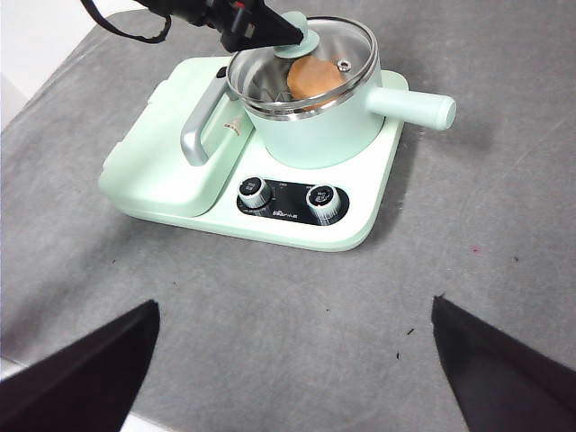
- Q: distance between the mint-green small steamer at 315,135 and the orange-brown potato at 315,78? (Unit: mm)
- 59 mm
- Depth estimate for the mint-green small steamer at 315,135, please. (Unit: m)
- 0.420 m
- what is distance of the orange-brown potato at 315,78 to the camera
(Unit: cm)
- 42.1 cm
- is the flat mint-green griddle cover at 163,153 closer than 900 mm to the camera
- Yes
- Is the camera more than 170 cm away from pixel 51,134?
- No
